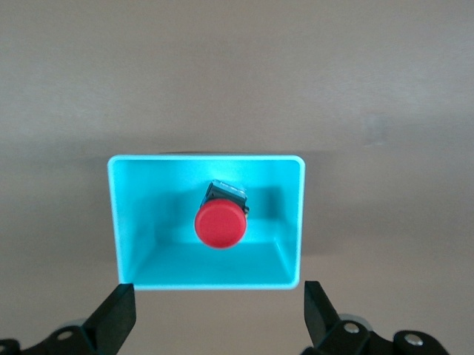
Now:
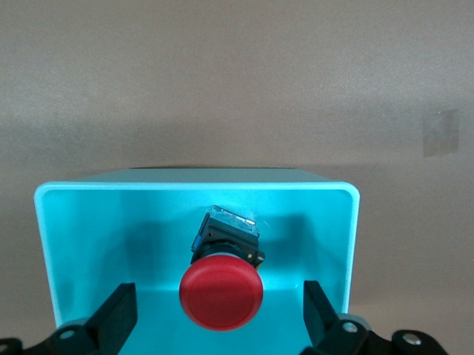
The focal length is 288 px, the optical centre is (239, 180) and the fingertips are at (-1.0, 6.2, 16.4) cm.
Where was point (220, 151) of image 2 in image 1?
[220, 141]
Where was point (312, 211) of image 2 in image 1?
[281, 184]
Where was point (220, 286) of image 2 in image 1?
[219, 218]
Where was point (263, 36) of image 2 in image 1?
[249, 63]
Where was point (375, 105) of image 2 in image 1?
[327, 109]
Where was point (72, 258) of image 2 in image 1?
[125, 208]
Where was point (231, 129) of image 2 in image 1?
[227, 126]
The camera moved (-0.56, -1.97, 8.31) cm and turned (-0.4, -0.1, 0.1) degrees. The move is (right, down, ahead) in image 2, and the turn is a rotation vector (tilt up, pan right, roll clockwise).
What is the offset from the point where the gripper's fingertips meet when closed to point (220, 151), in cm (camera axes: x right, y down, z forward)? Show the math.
In image 1: (220, 141)
Lens distortion: small
Corrected for the turn = (220, 141) rotated by (0.4, 0.1, -0.1) degrees = (220, 139)
Shift in y = 139 − 151 = -12 px
Pixels from centre = 139 − 180 = -41 px
Depth = (focal length × move down − pixels from centre × move ahead) / shift = (288 × (-1.97) − (-41) × 8.31) / (-12) = (-567.36 − (-340.71)) / (-12) = -226.65 / (-12) = 18.9 cm
Right of the camera = (x − centre x) × depth / focal length = (220 − 239) × 18.9 / 288 = -1.2 cm
Down from the camera = (y − centre y) × depth / focal length = (151 − 180) × 18.9 / 288 = -1.9 cm
From the fingertips = (right, down, depth) − fingertips = (-1.2, -1.9, 18.9) − (-1.0, 6.2, 16.4) = (-0.2, -8.1, 2.5) cm
Between the fingers? no
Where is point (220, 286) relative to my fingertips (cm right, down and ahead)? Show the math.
In image 1: (219, 218)
Lens distortion: small
Corrected for the turn = (219, 218) rotated by (0.4, 0.1, -0.1) degrees = (220, 216)
Shift in y = 216 − 286 = -70 px
Pixels from centre = 216 − 180 = 36 px
Depth = (focal length × move down − pixels from centre × move ahead) / shift = (288 × (-1.97) − 36 × 8.31) / (-70) = (-567.36 − 299.16) / (-70) = -866.52 / (-70) = 12.4 cm
Right of the camera = (x − centre x) × depth / focal length = (220 − 239) × 12.4 / 288 = -0.8 cm
Down from the camera = (y − centre y) × depth / focal length = (286 − 180) × 12.4 / 288 = 4.6 cm
From the fingertips = (right, down, depth) − fingertips = (-0.8, 4.6, 12.4) − (-1.0, 6.2, 16.4) = (0.2, -1.6, -4.0) cm
Between the fingers? no
